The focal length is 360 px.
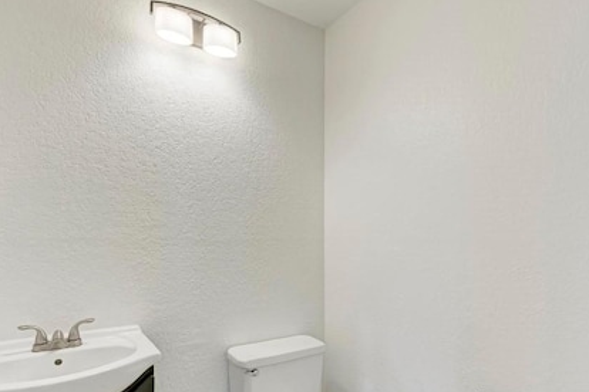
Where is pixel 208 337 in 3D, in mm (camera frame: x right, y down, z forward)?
(-415, 673, 1584)

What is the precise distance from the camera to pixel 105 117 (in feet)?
4.61

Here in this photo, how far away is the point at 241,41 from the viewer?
186cm

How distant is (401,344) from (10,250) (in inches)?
65.8

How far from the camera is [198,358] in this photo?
155 centimetres

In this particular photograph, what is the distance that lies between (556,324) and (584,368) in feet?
0.45

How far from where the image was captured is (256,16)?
1937 mm

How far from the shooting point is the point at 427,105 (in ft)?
5.51

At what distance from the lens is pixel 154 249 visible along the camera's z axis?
1.47 metres

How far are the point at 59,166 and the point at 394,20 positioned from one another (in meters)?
1.63

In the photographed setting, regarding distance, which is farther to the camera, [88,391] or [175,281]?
[175,281]

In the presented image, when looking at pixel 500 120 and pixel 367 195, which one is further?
pixel 367 195

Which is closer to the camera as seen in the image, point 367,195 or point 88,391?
point 88,391

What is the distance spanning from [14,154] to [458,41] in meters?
1.76

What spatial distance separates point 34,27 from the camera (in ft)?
4.23

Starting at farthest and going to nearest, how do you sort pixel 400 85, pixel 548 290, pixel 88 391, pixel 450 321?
pixel 400 85 > pixel 450 321 > pixel 548 290 > pixel 88 391

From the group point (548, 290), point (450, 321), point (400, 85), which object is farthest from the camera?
point (400, 85)

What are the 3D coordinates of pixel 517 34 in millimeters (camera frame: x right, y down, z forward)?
(753, -548, 1433)

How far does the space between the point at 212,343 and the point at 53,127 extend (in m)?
1.15

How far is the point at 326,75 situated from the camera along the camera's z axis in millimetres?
2198

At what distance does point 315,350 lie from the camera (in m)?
1.75

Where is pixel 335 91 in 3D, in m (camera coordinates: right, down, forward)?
(0.20, -0.57, 2.13)

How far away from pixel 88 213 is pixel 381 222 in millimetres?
1326
